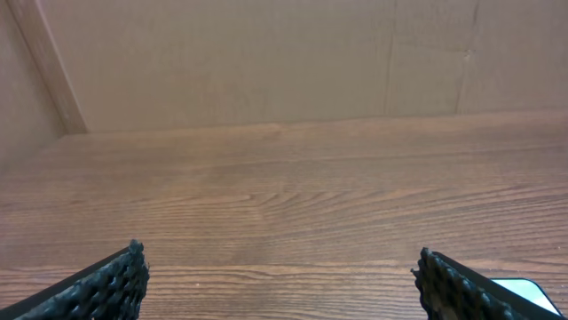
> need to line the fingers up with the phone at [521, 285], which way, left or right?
right
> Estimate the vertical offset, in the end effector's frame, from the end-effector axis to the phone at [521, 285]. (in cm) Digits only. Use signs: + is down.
8.9
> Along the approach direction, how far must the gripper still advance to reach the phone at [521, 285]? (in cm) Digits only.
6.6
